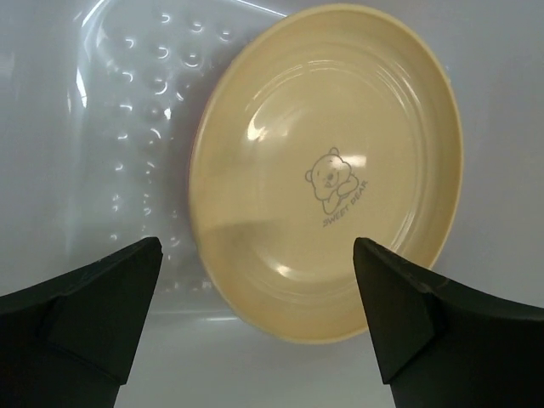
**Question:** Is the yellow plate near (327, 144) positioned to the left or right of the gripper in this frame?
A: left
B: right
**Answer:** B

**Question:** What's the remaining forward stroke to the yellow plate?
A: 16 cm
B: 9 cm
**Answer:** B

